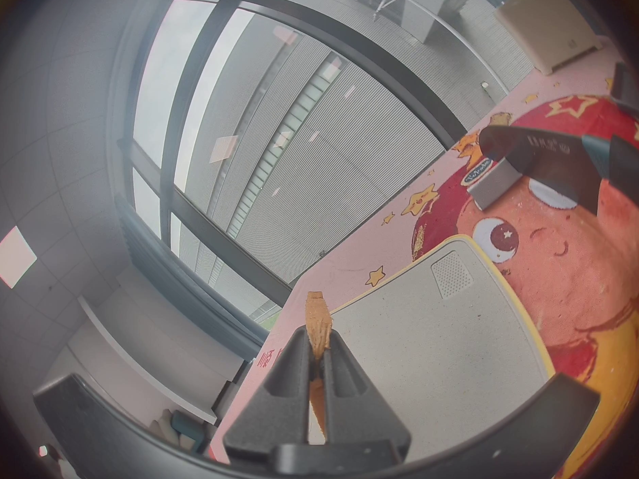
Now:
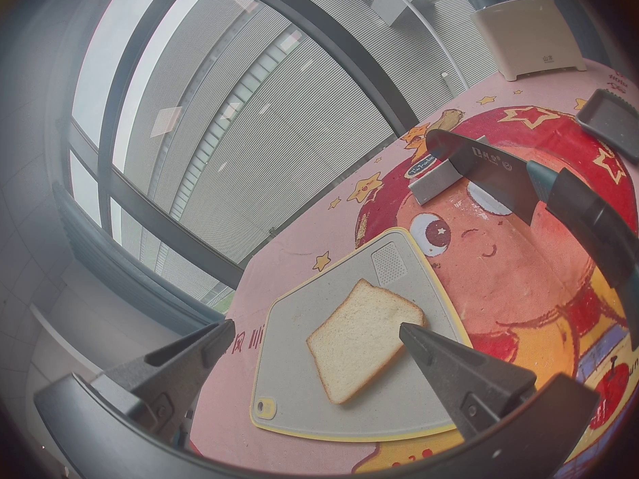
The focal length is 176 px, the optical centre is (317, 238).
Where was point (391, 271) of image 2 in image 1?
[455, 282]
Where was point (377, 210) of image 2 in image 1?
[435, 221]
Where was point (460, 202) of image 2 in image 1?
[524, 202]
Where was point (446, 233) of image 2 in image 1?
[513, 235]
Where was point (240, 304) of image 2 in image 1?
[286, 320]
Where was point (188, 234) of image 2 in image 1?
[242, 253]
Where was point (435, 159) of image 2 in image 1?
[491, 162]
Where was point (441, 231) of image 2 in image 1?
[507, 234]
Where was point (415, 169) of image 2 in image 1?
[471, 175]
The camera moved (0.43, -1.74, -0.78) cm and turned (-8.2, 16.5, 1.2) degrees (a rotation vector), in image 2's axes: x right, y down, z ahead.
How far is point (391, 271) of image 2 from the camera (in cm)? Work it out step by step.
Match in image 1: (455, 282)
Lens distortion: too large to triangulate
Depth ~ 16.3 cm
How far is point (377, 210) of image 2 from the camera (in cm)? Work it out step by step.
Match in image 1: (435, 221)
Lens distortion: too large to triangulate
Depth ~ 24.8 cm
